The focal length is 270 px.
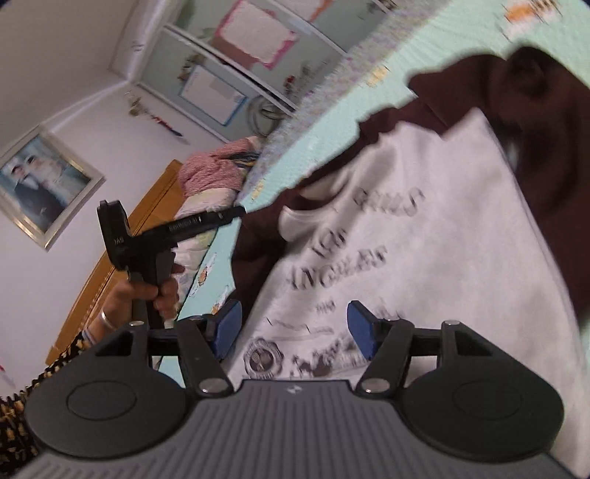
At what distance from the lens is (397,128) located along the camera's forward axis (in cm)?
29.3

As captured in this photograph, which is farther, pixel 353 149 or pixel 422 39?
pixel 422 39

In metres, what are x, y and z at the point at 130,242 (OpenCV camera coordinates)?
(-0.193, 0.000, 0.278)

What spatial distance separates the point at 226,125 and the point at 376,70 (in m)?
2.217

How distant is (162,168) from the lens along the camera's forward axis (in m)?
2.055

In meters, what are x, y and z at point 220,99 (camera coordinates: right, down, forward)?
(-0.730, -1.358, 2.303)

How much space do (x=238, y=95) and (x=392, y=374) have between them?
2.657 m

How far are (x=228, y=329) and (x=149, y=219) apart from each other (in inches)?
71.83

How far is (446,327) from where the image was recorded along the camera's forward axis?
0.082 m

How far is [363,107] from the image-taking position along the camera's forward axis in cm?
53.8

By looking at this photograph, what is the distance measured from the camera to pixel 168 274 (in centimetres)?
31.9

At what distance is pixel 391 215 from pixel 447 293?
0.111m

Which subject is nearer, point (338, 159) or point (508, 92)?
point (508, 92)

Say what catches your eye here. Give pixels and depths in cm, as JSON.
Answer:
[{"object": "wooden headboard", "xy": [110, 272], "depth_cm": 136.2}]

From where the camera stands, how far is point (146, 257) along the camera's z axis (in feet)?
0.972

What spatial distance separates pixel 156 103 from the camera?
2.292 m

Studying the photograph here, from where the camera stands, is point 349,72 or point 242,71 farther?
point 242,71

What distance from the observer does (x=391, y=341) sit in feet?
0.256
